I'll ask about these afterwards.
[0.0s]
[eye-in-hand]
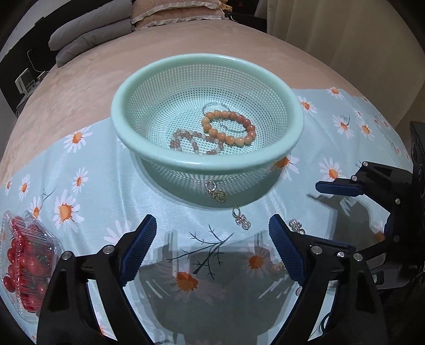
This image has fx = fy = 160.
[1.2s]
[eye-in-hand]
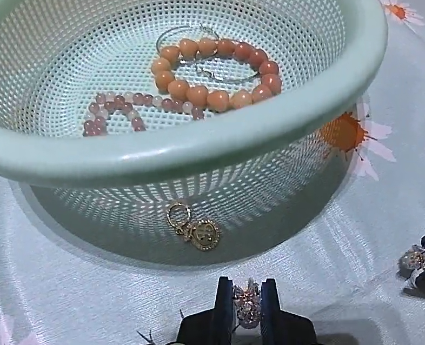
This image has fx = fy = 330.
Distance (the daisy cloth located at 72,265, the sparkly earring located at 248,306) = 3.2in.
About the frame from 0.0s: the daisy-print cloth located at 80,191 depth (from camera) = 6.4in.
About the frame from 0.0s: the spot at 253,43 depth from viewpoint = 18.0in.
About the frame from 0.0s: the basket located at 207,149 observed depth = 8.0in.
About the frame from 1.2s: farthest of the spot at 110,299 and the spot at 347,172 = The spot at 347,172.
